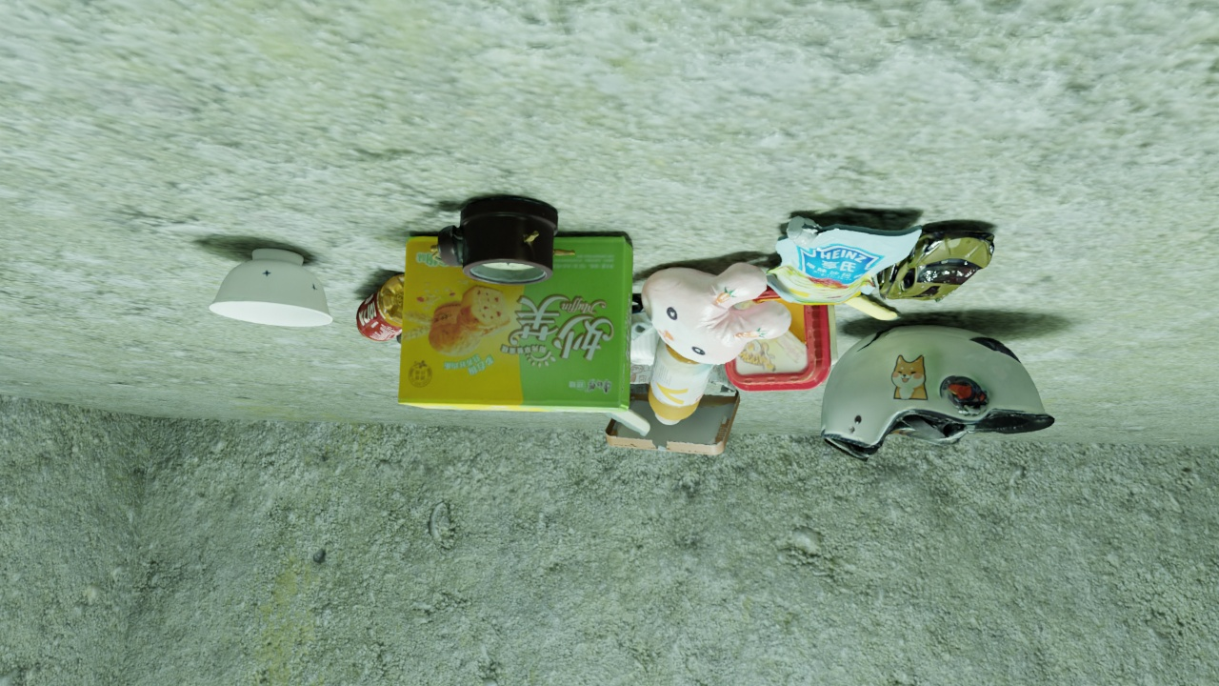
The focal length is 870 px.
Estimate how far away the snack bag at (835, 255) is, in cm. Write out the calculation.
Opposite edges: (777, 242), (910, 252)
True span ≈ 12.0 cm
Span in the image = √((910 − 777)² + (252 − 242)²) = 133 px
Depth = focal length × true span / span in the image = 870 × 12.0 / 133 = 78.5 cm
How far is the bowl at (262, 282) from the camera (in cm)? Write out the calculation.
Opposite edges: (209, 306), (332, 320)
True span ≈ 12.6 cm
Span in the image = √((332 − 209)² + (320 − 306)²) = 124 px
Depth = focal length × true span / span in the image = 870 × 12.6 / 124 = 88.4 cm
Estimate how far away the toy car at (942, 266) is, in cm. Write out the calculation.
Opposite edges: (885, 299), (980, 226)
True span ≈ 10.8 cm
Span in the image = √((980 − 885)² + (299 − 226)²) = 120 px
Depth = focal length × true span / span in the image = 870 × 10.8 / 120 = 78.3 cm
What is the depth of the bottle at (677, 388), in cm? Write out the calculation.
Opposite edges: (684, 357), (663, 423)
True span ≈ 8.3 cm
Span in the image = √((684 − 663)² + (423 − 357)²) = 69 px
Depth = focal length × true span / span in the image = 870 × 8.3 / 69 = 104.7 cm
